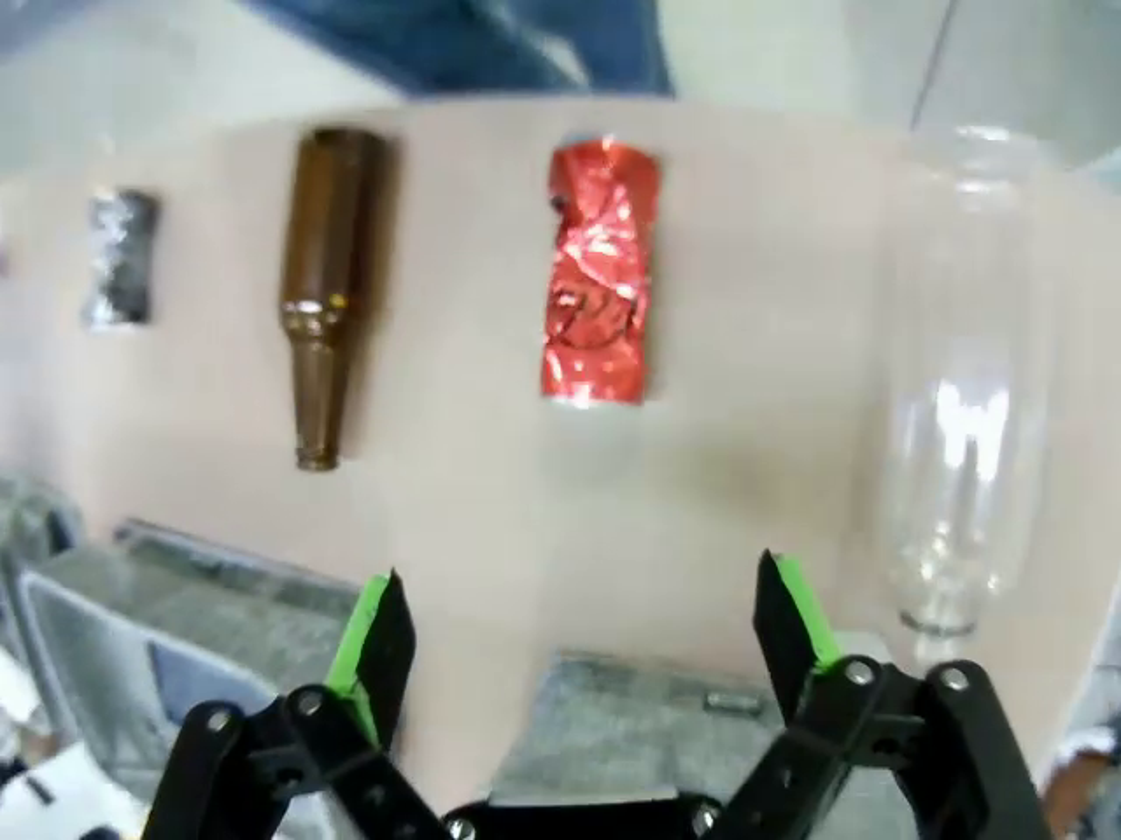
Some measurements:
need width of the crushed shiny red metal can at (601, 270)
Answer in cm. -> 4.5 centimetres
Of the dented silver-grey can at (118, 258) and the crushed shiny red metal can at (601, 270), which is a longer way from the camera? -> Looks like the dented silver-grey can.
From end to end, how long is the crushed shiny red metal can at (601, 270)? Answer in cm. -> It comes to about 12.1 centimetres.
